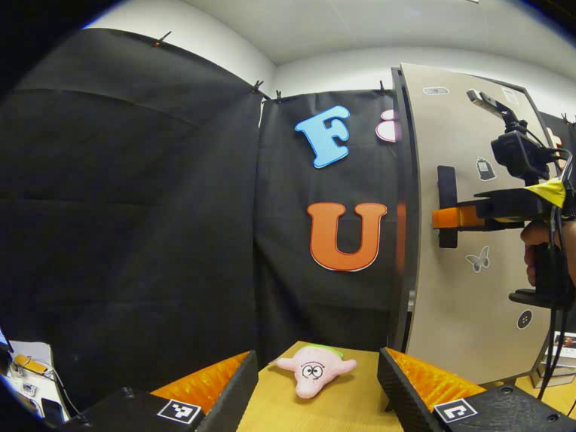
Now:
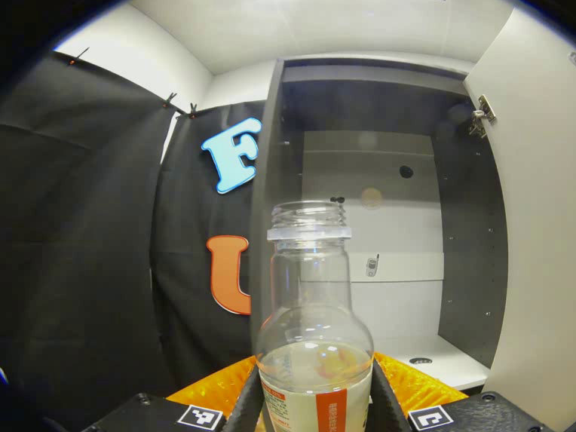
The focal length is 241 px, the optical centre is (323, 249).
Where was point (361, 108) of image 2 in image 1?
hidden
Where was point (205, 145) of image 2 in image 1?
[298, 126]
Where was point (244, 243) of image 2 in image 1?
[343, 209]
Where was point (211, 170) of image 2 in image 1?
[307, 148]
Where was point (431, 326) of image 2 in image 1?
hidden
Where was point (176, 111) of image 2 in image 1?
[263, 97]
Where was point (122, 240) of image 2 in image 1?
[226, 204]
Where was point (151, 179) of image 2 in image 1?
[251, 153]
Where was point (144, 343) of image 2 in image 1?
[237, 299]
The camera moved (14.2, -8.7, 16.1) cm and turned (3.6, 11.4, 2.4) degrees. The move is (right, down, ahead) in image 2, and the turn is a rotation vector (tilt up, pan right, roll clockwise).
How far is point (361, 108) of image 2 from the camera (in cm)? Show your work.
In image 1: hidden, so can't triangulate
Estimated depth ≈ 40.8 cm
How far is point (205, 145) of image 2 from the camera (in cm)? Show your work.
In image 1: (298, 126)
Lens distortion: too large to triangulate
Estimated depth ≈ 82.8 cm
